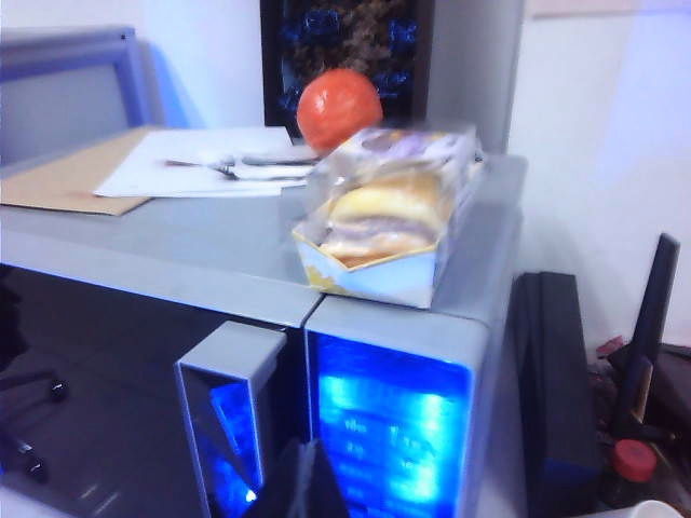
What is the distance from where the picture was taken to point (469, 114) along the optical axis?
759 mm

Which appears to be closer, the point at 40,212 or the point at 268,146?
the point at 40,212

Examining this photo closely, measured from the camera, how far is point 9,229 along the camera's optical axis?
1.035 ft

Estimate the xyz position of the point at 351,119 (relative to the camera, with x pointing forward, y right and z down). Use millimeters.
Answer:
(428, 0, -120)

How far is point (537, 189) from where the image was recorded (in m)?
0.605

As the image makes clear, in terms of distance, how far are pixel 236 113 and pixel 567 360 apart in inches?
26.00

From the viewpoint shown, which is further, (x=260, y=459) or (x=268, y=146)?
(x=268, y=146)

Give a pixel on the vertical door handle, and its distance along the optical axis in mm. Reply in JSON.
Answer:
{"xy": [232, 416], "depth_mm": 213}

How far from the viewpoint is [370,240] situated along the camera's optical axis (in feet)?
0.705

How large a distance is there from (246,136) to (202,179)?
0.466ft

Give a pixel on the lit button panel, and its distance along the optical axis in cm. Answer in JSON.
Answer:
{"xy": [391, 444], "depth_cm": 23.4}

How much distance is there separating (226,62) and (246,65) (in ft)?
0.123

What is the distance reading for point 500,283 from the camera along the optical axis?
10.41 inches

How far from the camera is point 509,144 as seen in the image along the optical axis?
58.9 centimetres

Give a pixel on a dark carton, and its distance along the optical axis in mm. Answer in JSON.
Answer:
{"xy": [346, 53], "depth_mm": 653}

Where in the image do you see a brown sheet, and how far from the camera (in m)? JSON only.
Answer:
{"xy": [65, 178], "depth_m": 0.396}

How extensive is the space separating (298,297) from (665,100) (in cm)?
50.0

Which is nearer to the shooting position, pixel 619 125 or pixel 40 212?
pixel 40 212

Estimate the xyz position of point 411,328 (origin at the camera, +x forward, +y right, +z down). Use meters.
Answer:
(0.215, 0.026, 0.031)

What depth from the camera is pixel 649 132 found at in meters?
0.545

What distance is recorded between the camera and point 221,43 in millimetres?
814

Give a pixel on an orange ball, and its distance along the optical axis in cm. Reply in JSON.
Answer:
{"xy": [340, 107], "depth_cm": 42.0}
